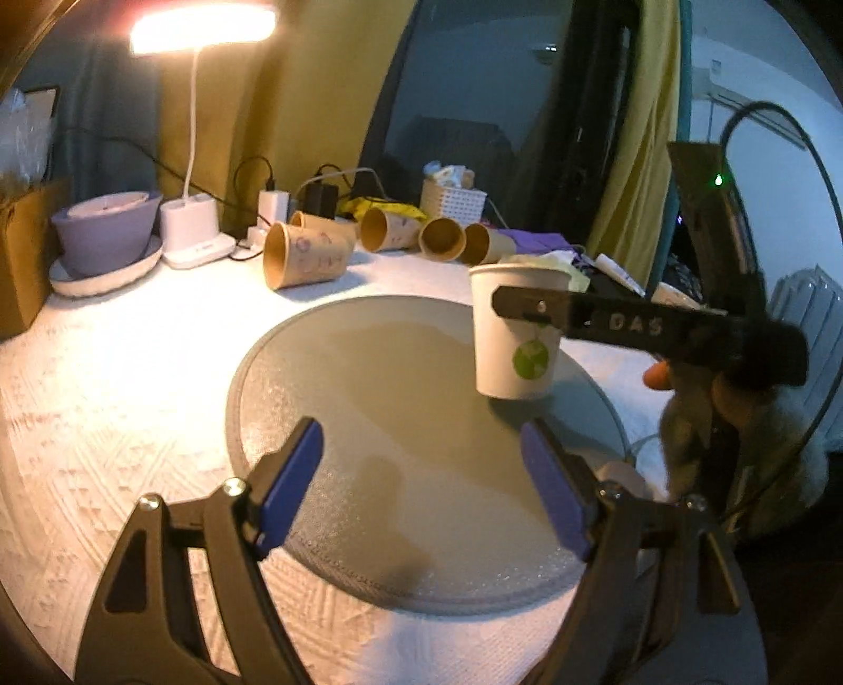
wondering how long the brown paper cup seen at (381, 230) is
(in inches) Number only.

3.8

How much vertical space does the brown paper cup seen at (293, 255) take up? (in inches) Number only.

2.4

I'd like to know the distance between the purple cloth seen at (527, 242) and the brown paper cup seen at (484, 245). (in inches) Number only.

7.1

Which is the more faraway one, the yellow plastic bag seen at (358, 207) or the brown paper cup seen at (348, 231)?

yellow plastic bag

